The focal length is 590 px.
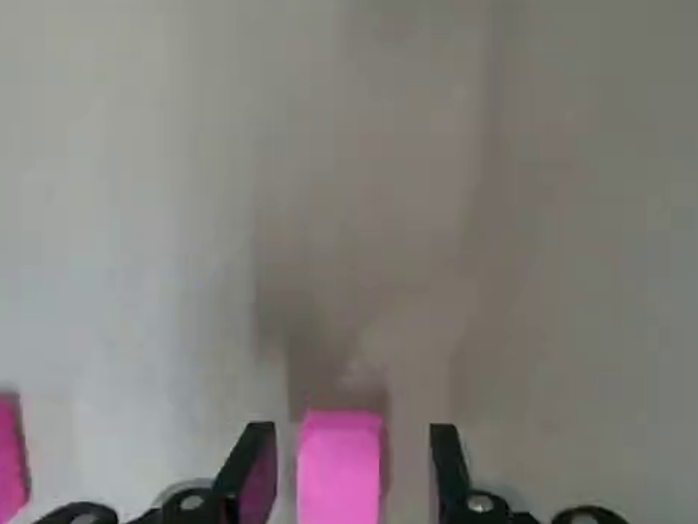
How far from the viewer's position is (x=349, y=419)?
0.171 metres

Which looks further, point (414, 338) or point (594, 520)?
point (414, 338)

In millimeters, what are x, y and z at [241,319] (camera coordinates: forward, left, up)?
(173, 31, -17)

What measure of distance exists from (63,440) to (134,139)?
0.316 ft

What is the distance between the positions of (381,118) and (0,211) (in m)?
0.114

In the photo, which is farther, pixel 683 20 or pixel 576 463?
pixel 576 463

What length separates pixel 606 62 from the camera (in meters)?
0.150

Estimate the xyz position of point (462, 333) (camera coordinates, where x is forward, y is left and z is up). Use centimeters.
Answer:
(16.7, -3.3, -2.1)

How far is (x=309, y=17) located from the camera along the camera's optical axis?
0.156 metres

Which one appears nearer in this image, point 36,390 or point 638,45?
point 638,45

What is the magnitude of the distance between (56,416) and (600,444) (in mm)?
166

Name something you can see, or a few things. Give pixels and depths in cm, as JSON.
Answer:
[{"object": "small pink rectangular block", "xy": [337, 473], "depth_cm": 16.7}]

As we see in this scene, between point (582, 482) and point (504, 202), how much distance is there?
0.088 m

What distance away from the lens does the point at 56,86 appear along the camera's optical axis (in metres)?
0.167

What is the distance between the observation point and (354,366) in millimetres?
172

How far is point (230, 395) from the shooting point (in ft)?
0.583

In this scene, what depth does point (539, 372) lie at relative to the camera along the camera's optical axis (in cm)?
16.6

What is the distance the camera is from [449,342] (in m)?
0.168
